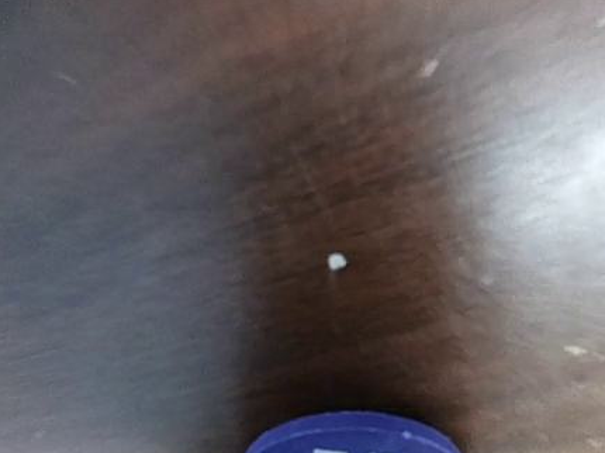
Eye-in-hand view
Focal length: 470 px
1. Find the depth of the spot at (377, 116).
Approx. 6.1 centimetres
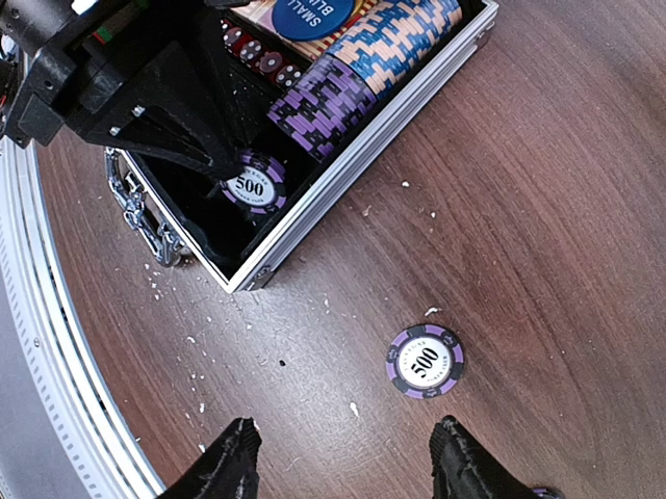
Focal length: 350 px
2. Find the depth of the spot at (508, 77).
Approx. 16.8 centimetres
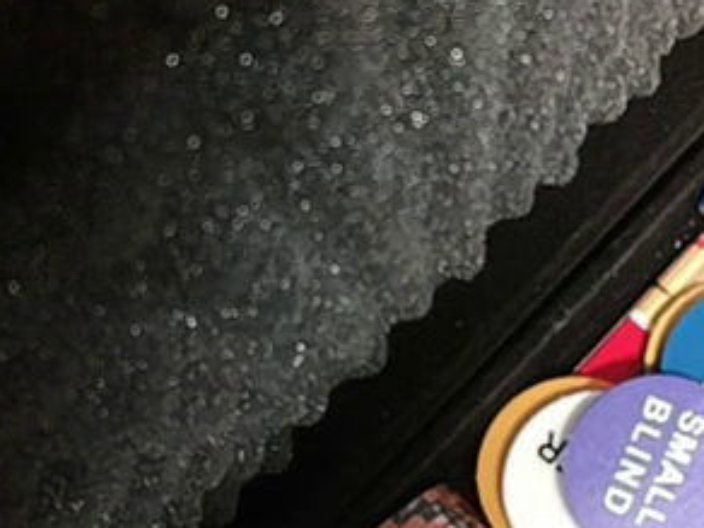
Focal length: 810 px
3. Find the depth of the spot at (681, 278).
Approx. 20.2 centimetres
